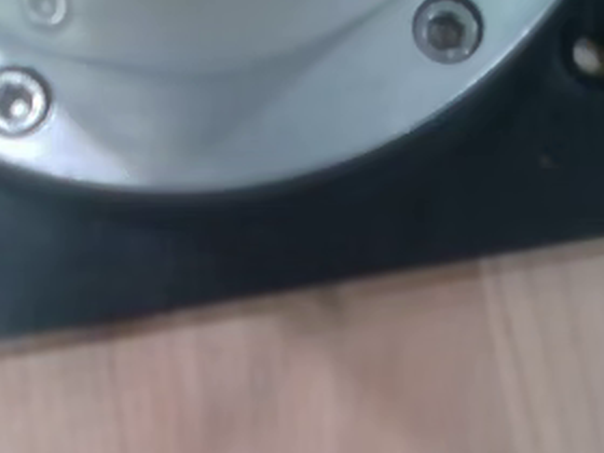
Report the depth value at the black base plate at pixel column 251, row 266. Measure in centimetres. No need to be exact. 17 centimetres
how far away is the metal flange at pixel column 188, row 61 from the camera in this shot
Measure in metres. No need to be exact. 0.13 metres
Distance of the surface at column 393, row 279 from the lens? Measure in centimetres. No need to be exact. 18 centimetres
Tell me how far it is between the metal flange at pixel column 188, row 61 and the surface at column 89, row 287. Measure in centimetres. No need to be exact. 5 centimetres
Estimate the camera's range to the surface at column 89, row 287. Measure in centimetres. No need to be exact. 17 centimetres
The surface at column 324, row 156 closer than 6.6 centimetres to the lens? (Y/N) N
